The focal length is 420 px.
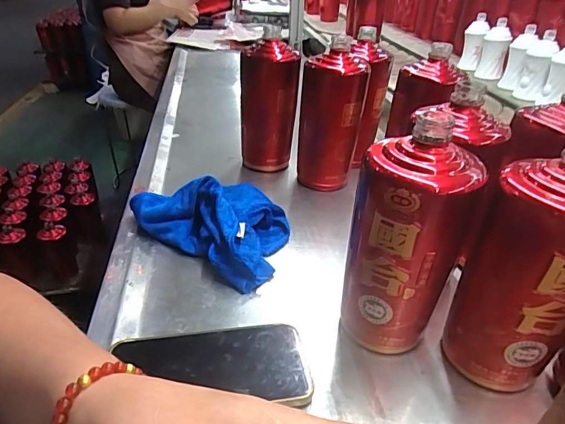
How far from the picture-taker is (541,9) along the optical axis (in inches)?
34.65

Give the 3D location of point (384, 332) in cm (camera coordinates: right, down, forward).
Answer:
(8.4, 9.9, 34.4)

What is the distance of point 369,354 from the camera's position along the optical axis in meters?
0.367

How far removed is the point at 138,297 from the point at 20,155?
2094 millimetres

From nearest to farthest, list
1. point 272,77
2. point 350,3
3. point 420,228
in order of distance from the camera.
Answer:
point 420,228
point 272,77
point 350,3

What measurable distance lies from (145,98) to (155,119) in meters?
0.869

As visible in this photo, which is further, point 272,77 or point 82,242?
point 82,242

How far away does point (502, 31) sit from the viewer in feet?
2.854

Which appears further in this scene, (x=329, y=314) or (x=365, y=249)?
(x=329, y=314)

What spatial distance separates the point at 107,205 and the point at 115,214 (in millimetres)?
51

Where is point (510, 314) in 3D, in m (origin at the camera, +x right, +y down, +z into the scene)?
(0.158, 0.072, 0.294)

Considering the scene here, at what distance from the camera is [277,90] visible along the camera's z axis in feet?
1.886

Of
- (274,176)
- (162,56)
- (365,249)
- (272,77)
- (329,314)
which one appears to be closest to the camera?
(365,249)

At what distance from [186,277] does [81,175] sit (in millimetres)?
1157

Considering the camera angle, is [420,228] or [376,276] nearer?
[420,228]

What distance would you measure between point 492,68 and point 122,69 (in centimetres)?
121.6

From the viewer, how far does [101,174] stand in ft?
6.207

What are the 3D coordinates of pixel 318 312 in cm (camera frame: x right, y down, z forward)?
(4.3, 11.9, 49.3)

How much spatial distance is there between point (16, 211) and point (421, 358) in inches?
49.68

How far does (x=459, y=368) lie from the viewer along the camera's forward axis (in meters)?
0.349

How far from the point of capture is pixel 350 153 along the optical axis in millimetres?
587

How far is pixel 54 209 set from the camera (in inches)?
48.72

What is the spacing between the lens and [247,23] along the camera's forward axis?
5.412 feet
